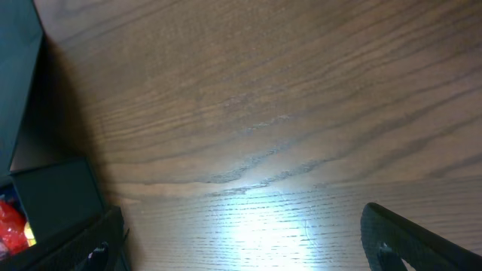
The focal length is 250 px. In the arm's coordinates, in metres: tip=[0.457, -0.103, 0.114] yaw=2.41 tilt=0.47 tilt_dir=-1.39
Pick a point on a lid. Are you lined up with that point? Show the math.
Lid: at (20, 29)
Going straight down, the gripper lands at: (293, 155)
Gap right in the image: about -0.365 m
Gap up in the image: about 0.137 m
Image right, in the arm's axes = (cos(yaw), sin(yaw)) = (cos(2.41), sin(2.41)) = (-0.744, 0.668)
Image up, in the arm's axes = (-sin(yaw), cos(yaw)) = (-0.668, -0.744)
Move = gap right * image right + gap up * image up = -0.365 * (-0.744, 0.668) + 0.137 * (-0.668, -0.744) = (0.180, -0.346) m
Goal = tip + move = (0.457, -0.103) + (0.180, -0.346) = (0.637, -0.449) m
Length of the move = sqrt(0.180^2 + (-0.346)^2) = 0.390 m
Lined up (within 0.02 m)? 0.390 >= 0.02, so no
